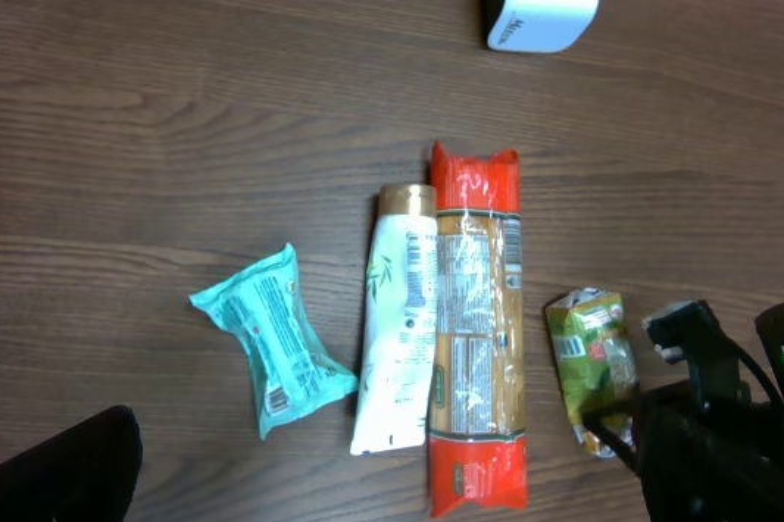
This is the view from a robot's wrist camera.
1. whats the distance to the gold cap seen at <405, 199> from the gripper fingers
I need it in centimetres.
approx. 29.4 cm
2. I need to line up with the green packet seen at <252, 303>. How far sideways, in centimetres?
9.7 cm left
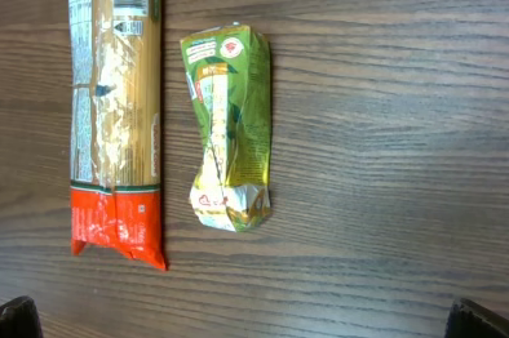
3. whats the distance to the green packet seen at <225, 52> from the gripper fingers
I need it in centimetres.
approx. 21.1 cm
